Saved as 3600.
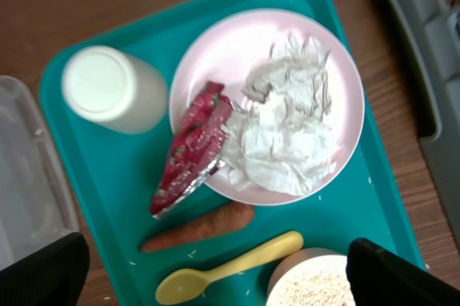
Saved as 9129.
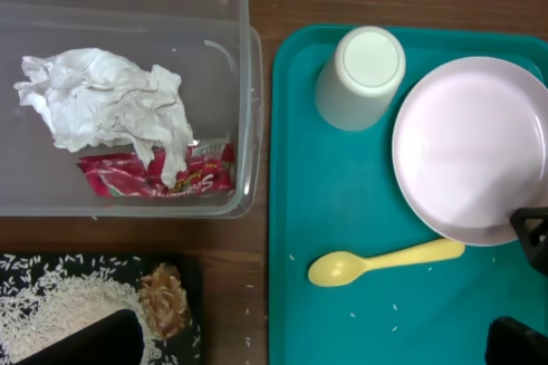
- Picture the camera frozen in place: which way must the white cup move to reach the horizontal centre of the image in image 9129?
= left
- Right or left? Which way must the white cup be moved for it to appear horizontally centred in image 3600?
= right
